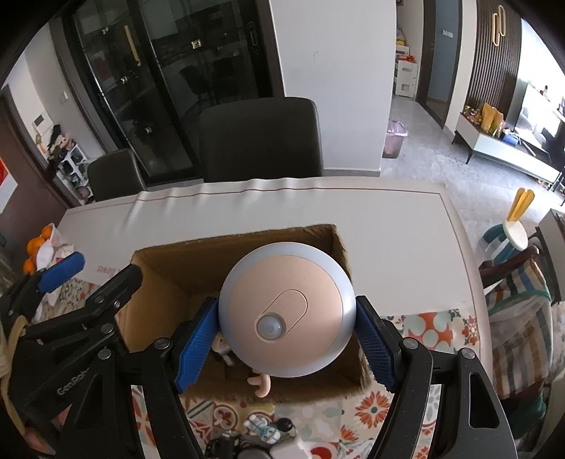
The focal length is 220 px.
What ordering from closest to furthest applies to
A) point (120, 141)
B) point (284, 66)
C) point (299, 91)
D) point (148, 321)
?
1. point (148, 321)
2. point (284, 66)
3. point (299, 91)
4. point (120, 141)

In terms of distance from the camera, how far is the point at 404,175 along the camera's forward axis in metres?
1.441

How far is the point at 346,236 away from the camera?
0.373 m

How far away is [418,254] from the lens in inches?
13.09

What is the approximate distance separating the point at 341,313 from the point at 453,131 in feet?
8.676

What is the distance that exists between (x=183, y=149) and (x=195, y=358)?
1.778m

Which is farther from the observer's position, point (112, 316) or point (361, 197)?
point (361, 197)

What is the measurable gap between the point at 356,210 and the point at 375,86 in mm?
974

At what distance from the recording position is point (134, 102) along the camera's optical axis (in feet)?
3.537

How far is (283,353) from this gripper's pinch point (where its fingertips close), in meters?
0.042

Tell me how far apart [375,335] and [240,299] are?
6.2cm

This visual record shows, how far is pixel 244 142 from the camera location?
0.577 m

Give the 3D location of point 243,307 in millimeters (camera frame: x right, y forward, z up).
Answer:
(-19, 95, -29)

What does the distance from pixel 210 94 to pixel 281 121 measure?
93.2 cm

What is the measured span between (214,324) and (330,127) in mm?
1313

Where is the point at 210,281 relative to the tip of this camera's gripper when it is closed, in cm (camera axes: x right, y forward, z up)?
(-10.8, 16.4, -1.8)

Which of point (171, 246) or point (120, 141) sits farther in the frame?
point (120, 141)

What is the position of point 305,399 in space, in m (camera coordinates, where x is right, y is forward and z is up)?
(0.014, 0.127, -0.112)

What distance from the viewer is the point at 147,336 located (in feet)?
0.669

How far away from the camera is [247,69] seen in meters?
0.929

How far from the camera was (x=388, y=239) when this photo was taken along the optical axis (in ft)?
1.170

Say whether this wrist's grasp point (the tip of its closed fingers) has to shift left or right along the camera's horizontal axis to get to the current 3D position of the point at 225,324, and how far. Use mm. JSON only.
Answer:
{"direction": "left", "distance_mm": 30}

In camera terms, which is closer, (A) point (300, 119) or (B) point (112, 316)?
(B) point (112, 316)

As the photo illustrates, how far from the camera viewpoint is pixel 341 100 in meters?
0.983

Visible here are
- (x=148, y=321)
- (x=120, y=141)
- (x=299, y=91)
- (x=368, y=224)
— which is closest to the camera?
(x=148, y=321)

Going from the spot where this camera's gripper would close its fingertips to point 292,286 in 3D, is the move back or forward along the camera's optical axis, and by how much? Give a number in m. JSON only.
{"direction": "back", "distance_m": 0.034}

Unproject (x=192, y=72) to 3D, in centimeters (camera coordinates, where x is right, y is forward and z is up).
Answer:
(-56.8, 93.1, 103.7)
